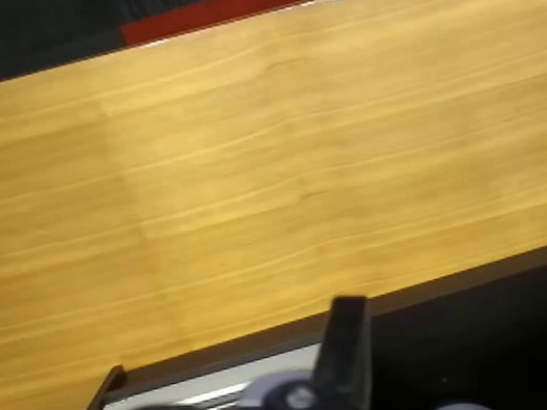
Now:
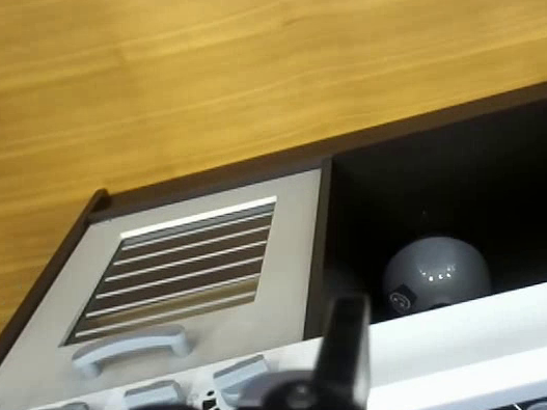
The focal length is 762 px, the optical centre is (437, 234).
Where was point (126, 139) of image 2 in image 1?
[143, 314]
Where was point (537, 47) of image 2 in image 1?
out of view
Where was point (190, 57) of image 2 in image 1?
[209, 233]
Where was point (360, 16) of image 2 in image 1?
[375, 187]
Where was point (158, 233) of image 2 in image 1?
out of view
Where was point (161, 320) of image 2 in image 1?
out of view
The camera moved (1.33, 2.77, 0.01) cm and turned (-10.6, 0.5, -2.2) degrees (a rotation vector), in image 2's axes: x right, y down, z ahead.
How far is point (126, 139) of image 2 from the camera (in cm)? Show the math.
Same point in image 1: (143, 314)
Lens distortion: small
With the camera's turn undone = (143, 314) rotated by (10.6, -0.5, 2.2) degrees = (135, 161)
Parallax in y = 161 - 139 = 22 px
Pixels from centre = 161 - 234 = -73 px
Depth = (focal length * move down - pixels from centre * move ahead) / parallax = (762 * 2.77 - (-73) * 0.01) / 22 = (2110.74 - (-0.73)) / 22 = 2111.47 / 22 = 96.0 cm
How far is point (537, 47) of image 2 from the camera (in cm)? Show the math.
Same point in image 1: out of view, so can't triangulate
Estimated depth: about 90.2 cm
